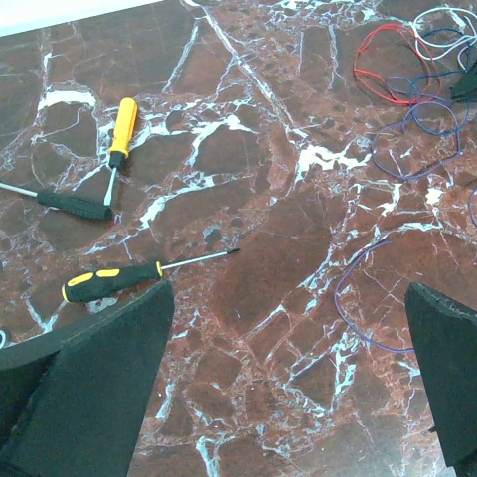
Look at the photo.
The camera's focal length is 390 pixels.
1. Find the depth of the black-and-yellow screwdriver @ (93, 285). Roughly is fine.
Looks like 33 centimeters.
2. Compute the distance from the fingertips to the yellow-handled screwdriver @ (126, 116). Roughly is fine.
35 centimeters away.
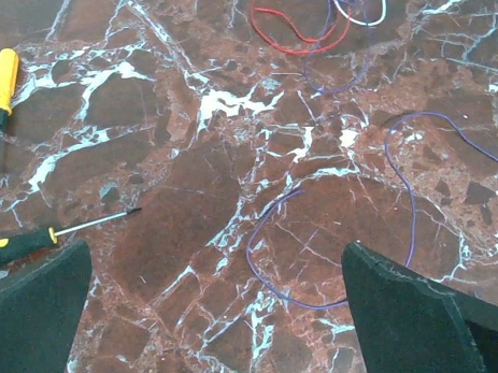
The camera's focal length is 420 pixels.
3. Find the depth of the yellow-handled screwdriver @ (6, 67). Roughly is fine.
Looks like 40 centimeters.
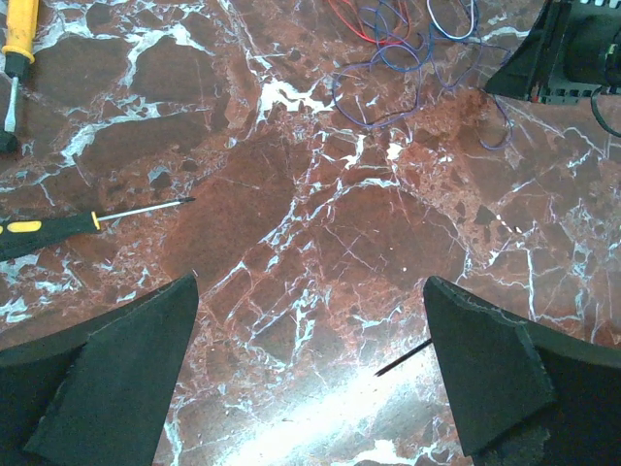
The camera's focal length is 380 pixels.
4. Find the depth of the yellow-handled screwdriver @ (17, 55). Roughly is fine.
Looks like 28 centimeters.
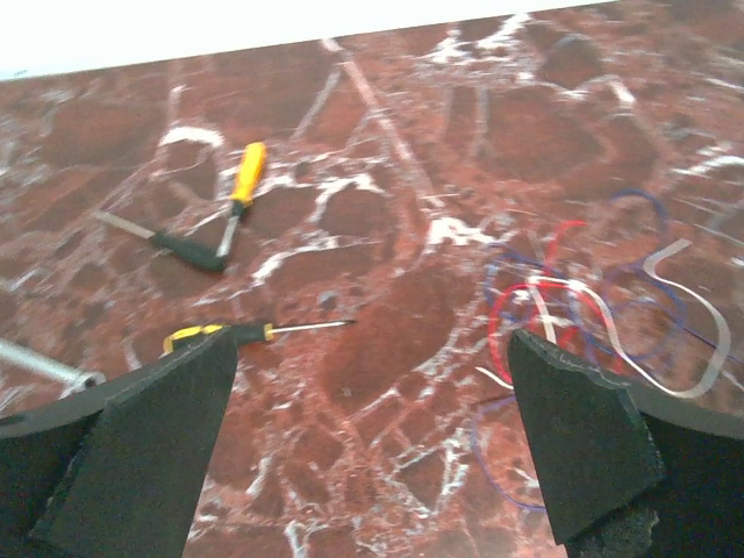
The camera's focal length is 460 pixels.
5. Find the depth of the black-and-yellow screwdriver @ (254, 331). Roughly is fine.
Looks like 38 centimeters.
